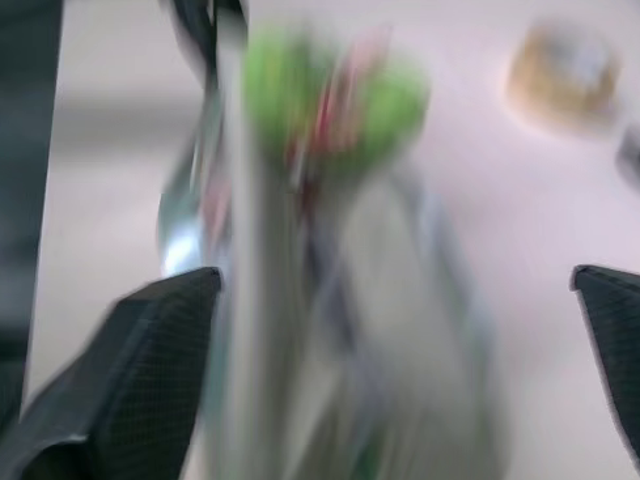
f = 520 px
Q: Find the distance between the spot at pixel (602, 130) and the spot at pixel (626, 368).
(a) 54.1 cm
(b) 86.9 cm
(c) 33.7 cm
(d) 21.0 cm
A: a
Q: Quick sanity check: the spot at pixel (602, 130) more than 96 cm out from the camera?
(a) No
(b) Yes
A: a
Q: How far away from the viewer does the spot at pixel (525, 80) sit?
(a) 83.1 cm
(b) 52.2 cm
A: b
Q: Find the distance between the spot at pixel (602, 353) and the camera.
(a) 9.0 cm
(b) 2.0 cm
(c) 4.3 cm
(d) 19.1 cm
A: a
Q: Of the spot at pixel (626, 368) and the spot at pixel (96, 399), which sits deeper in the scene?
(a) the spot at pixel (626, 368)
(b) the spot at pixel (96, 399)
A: a
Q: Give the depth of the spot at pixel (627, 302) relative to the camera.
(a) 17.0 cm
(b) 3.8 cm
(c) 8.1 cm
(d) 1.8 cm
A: c
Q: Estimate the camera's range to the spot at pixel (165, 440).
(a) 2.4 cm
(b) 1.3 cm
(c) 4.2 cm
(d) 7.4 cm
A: d
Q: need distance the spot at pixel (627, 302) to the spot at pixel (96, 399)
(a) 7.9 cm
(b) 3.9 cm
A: a
